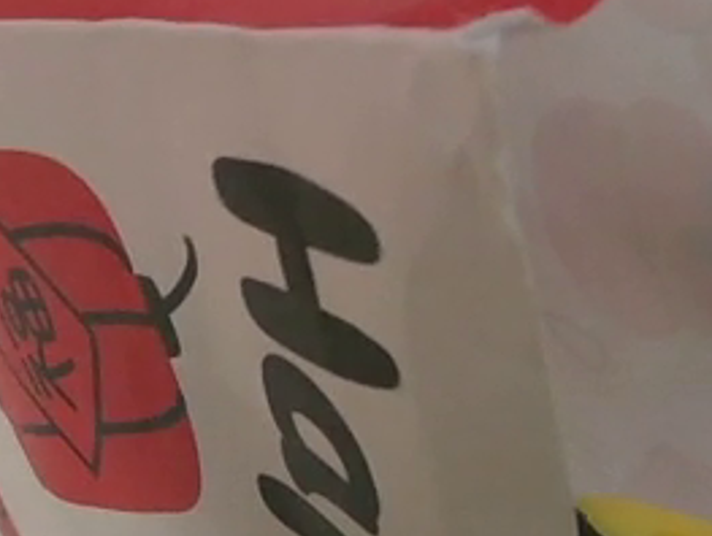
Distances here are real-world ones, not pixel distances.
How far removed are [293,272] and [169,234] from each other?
15 millimetres

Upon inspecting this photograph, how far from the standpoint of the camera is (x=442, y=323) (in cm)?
6.3

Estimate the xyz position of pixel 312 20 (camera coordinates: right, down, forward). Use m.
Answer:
(-0.003, -0.014, 0.061)

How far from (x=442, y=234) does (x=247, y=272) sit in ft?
0.066

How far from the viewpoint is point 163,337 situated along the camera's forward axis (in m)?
0.090

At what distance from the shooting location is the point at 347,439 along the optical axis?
0.246 ft

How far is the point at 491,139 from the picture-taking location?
0.054 m

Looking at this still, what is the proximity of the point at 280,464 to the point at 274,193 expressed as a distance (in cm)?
2.5

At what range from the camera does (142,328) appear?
0.305 feet

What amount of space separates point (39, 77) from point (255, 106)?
0.030 metres

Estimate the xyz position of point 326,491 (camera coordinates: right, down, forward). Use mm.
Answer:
(-2, 16, 81)

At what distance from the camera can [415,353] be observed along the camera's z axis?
0.215 ft

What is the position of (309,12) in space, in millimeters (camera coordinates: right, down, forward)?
(-3, -15, 63)

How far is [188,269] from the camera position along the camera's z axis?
8.1 cm

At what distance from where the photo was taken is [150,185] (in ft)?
0.263

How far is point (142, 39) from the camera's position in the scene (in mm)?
72

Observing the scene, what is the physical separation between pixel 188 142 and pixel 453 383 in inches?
0.97
